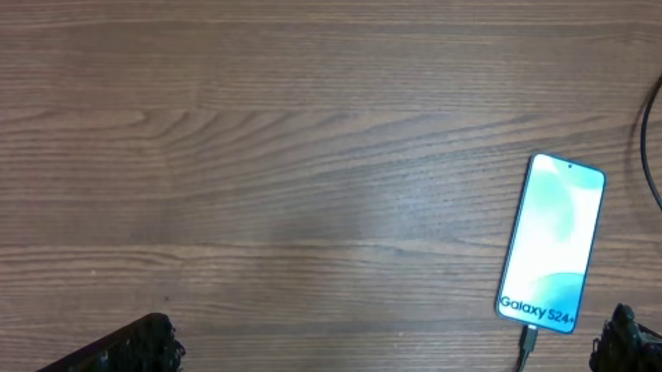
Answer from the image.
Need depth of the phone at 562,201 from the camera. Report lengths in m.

0.423 m.

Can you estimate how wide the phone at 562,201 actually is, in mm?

76 mm.

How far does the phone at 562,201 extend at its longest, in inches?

6.1 in.

